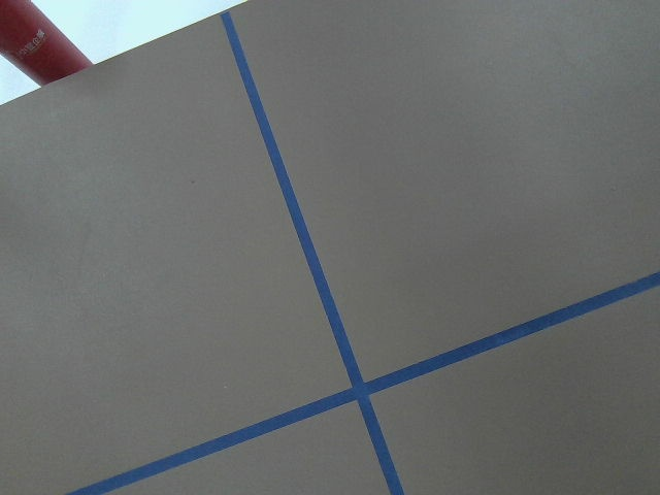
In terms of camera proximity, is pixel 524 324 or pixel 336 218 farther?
pixel 336 218

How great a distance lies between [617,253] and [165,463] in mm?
411

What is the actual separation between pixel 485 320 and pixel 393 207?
4.82 inches

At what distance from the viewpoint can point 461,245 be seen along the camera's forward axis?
16.08 inches

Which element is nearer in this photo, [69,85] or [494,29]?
[494,29]

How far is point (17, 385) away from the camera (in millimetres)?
433

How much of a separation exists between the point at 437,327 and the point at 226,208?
21.7 centimetres

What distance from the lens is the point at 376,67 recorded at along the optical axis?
45.8 centimetres

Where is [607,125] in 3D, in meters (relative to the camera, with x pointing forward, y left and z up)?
(0.416, -0.241, 0.109)

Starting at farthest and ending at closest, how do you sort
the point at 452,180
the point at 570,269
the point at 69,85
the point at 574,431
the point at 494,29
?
1. the point at 69,85
2. the point at 494,29
3. the point at 452,180
4. the point at 570,269
5. the point at 574,431

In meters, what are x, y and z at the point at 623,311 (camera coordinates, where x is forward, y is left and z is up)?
(0.379, -0.232, -0.049)

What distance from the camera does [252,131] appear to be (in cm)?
46.0

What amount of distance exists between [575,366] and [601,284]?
0.070 meters

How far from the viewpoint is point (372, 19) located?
470 millimetres

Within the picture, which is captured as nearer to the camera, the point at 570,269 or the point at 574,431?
the point at 574,431

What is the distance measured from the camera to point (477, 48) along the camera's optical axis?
448mm

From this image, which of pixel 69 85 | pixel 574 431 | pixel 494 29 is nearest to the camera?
pixel 574 431

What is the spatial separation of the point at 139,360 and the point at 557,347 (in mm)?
351

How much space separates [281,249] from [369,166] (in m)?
0.110

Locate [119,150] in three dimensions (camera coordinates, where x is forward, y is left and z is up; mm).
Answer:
(476, 210, 99)

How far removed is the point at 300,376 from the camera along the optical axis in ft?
1.317

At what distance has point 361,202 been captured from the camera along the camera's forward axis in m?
0.429

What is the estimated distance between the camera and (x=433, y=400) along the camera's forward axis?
1.258 ft
